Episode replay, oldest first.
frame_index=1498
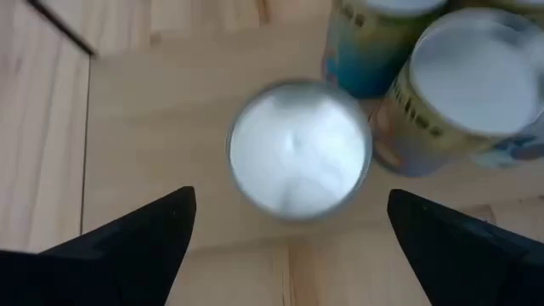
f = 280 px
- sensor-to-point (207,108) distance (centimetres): 24.0
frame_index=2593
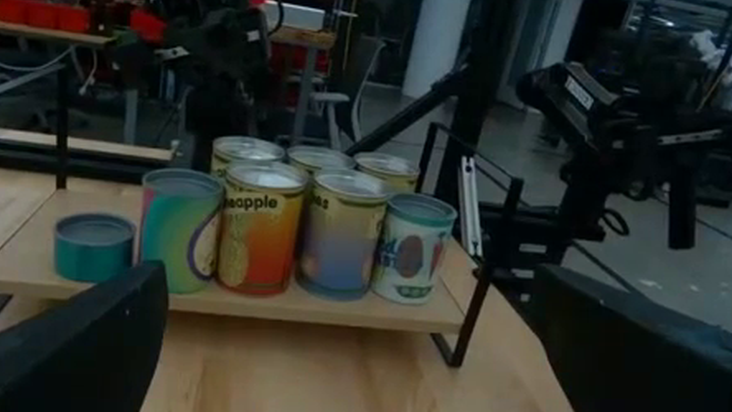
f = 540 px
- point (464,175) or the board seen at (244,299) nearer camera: board seen at (244,299)
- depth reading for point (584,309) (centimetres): 9.6
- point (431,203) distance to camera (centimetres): 50.9
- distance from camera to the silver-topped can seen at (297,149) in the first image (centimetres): 13.1
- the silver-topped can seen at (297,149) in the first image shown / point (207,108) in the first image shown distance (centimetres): 13.5
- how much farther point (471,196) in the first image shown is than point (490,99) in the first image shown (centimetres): 7.6
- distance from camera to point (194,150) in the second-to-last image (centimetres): 23.0
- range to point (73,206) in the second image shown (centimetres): 52.3
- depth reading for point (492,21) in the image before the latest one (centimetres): 13.8
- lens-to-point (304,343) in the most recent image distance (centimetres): 47.0
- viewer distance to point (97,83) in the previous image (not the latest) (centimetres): 25.4
